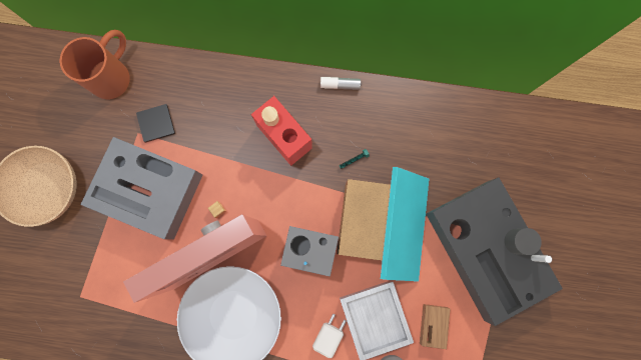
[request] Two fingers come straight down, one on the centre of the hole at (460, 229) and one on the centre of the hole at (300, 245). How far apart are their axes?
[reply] about 24.0 centimetres
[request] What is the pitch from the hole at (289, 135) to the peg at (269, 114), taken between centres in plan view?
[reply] about 3.8 centimetres
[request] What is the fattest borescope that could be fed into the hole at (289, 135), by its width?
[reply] about 2.3 centimetres
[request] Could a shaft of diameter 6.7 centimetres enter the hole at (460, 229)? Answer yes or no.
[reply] no
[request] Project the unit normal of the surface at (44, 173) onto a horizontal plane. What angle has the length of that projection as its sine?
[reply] about 0°
